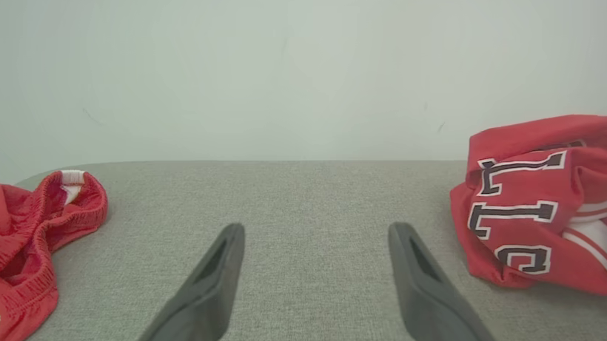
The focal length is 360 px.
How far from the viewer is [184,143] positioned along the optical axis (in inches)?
25.28

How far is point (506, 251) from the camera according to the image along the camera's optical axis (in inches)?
9.27

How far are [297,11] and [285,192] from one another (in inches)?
13.05

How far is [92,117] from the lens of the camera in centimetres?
62.3

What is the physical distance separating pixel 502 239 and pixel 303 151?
0.446 meters

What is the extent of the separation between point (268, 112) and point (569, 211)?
488mm

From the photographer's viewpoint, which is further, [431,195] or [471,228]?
[431,195]

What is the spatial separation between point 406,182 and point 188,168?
26.2cm

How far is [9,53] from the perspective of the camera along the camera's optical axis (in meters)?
0.587

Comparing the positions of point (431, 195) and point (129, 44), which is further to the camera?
point (129, 44)

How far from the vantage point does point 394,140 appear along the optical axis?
0.651m

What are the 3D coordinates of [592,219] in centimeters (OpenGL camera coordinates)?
(19.1, -3.1, -22.4)

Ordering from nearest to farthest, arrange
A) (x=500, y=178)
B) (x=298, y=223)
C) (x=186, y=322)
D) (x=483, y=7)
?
(x=186, y=322) < (x=500, y=178) < (x=298, y=223) < (x=483, y=7)

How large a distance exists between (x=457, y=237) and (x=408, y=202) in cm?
7.6

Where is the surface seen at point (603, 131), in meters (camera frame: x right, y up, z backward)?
(0.191, 0.025, -0.224)

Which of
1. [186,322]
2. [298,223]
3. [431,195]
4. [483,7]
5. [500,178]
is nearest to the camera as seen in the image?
[186,322]

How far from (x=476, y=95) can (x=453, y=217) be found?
1.324 feet

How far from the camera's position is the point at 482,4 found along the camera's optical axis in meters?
0.582

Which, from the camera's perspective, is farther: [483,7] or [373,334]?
[483,7]

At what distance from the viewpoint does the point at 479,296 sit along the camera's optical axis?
9.27 inches

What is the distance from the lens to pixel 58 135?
63.1cm

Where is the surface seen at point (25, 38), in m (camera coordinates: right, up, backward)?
(-0.425, 0.201, -0.581)

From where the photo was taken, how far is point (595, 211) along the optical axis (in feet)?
0.726
